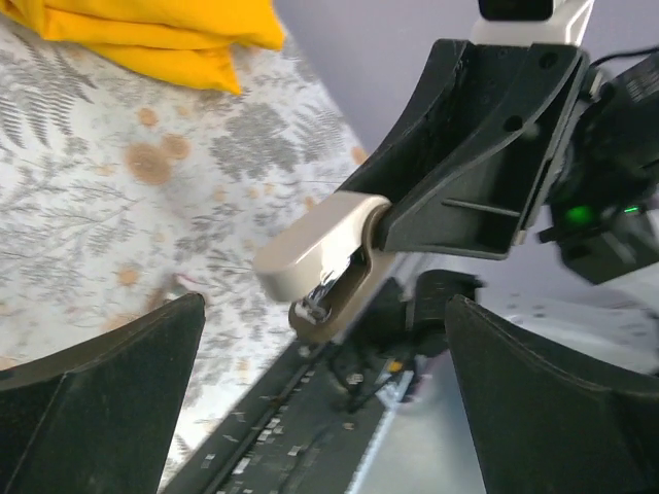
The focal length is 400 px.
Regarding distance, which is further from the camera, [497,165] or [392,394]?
[392,394]

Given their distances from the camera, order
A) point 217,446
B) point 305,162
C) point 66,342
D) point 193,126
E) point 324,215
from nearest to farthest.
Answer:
1. point 324,215
2. point 66,342
3. point 217,446
4. point 193,126
5. point 305,162

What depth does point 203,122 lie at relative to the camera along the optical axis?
459mm

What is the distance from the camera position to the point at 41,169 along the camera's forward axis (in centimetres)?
32.4

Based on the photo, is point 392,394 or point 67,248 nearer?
point 67,248

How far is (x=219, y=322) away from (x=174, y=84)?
0.274 meters

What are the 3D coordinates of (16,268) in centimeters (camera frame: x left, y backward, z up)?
(23.1, -29.0, -1.2)

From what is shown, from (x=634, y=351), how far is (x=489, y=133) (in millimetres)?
366

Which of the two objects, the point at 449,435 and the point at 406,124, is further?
the point at 449,435

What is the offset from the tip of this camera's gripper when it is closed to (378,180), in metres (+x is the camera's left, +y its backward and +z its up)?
(-0.026, -0.044, 0.053)

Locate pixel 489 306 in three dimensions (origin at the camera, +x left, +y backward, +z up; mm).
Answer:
(-170, -431, -58)

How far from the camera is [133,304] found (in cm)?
33.9

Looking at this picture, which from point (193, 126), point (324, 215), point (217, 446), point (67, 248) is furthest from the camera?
point (193, 126)

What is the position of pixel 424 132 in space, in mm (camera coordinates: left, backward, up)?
(-47, -203, 61)

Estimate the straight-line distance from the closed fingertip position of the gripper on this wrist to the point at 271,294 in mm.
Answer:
19

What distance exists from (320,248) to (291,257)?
11 millimetres

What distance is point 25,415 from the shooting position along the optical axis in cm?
6.3

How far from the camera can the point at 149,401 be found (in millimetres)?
106

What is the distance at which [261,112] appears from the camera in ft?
1.755

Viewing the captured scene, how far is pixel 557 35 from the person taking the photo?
0.637ft

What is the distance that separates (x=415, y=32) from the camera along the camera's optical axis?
628 millimetres

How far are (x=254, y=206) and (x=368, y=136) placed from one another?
0.336 meters

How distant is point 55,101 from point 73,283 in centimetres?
16.8

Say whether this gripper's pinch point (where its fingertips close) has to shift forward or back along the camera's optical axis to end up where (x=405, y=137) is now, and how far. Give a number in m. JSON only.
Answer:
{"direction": "forward", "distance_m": 0.048}

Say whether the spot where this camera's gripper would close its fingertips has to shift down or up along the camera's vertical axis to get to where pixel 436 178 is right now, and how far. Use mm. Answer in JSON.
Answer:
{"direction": "up", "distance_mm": 50}

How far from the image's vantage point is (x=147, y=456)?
105 mm

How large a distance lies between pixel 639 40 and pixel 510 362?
0.656 metres
